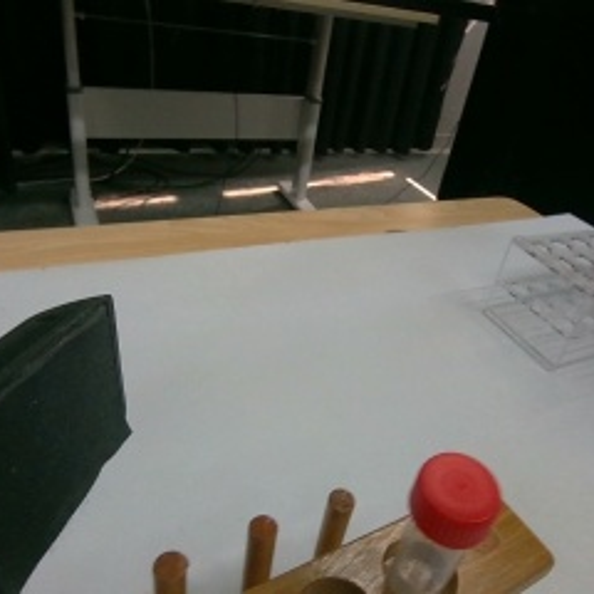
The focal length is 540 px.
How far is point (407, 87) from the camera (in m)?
2.578
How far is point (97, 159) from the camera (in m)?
2.042
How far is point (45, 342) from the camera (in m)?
0.070
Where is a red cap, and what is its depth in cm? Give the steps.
Position in the image: (454, 501)
Opposite edges: (434, 541), (474, 461)
Apparent span = √((474 - 434)² + (541 - 461)²) = 89 px
True span ≈ 2.2 cm
Depth = focal length · true span / apparent span = 540 · 2.2 / 89 = 13.3 cm
